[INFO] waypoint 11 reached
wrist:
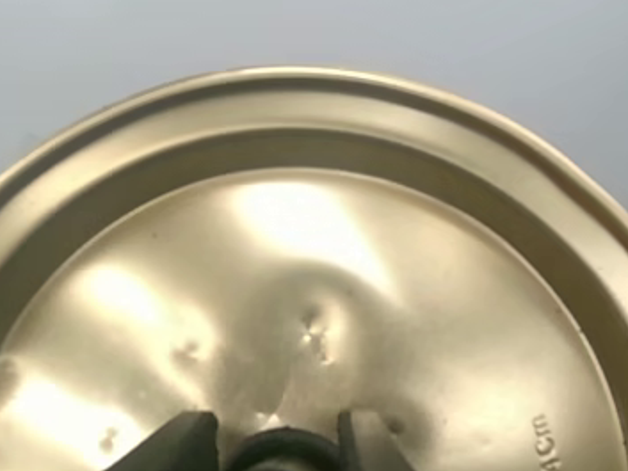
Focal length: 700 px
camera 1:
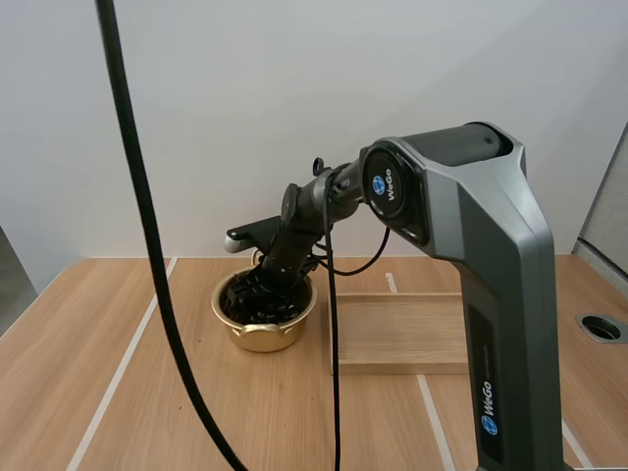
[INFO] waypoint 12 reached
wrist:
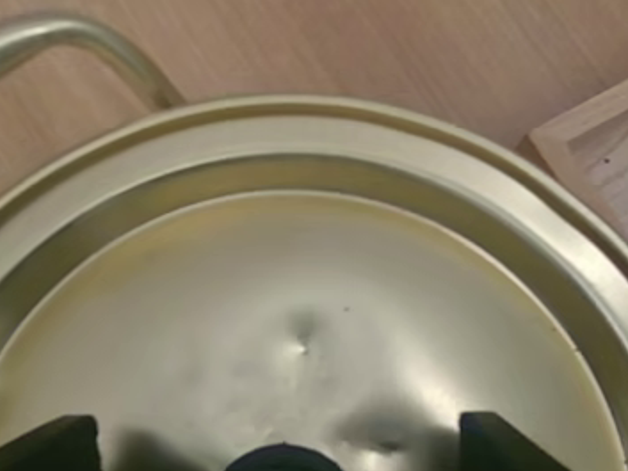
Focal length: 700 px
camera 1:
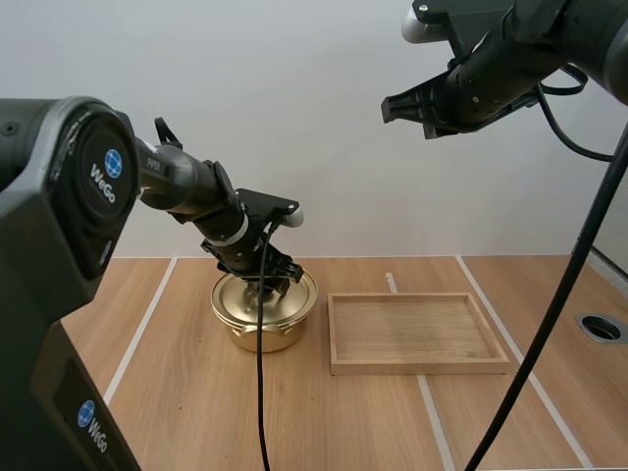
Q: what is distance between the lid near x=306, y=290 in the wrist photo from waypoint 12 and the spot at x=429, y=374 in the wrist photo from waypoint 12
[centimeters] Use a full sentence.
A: Measured point to point, the lid near x=306, y=290 in the wrist photo from waypoint 12 and the spot at x=429, y=374 in the wrist photo from waypoint 12 are 3.0 cm apart.
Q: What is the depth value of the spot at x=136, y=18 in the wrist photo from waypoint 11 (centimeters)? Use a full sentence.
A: The camera is separated from the spot at x=136, y=18 in the wrist photo from waypoint 11 by 46.1 cm.
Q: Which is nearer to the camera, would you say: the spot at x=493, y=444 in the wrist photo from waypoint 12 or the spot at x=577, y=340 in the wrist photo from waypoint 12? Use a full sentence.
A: Between the spot at x=577, y=340 in the wrist photo from waypoint 12 and the spot at x=493, y=444 in the wrist photo from waypoint 12, the nearer to the camera turns out to be the spot at x=493, y=444 in the wrist photo from waypoint 12.
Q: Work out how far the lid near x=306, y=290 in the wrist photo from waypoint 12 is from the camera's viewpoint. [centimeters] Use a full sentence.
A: The depth of the lid near x=306, y=290 in the wrist photo from waypoint 12 is 14.1 cm.
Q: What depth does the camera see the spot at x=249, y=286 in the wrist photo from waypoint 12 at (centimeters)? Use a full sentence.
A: The depth of the spot at x=249, y=286 in the wrist photo from waypoint 12 is 14.2 cm.
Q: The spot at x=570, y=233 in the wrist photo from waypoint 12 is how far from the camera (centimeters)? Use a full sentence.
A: The depth of the spot at x=570, y=233 in the wrist photo from waypoint 12 is 13.8 cm.
